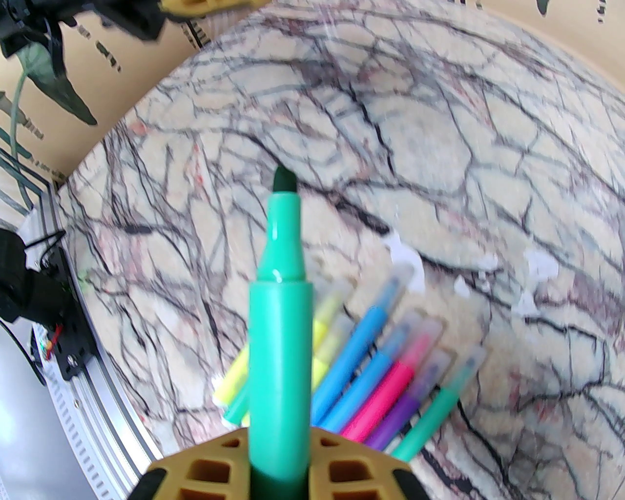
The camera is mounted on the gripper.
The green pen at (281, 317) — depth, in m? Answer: about 0.062 m
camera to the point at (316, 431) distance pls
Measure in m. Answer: about 0.080 m
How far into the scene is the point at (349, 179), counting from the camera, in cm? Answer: about 27.5 cm
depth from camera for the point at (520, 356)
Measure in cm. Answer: about 17.3 cm
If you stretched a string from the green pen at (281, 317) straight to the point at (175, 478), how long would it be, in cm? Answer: about 4.4 cm
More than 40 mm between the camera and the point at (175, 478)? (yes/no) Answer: yes
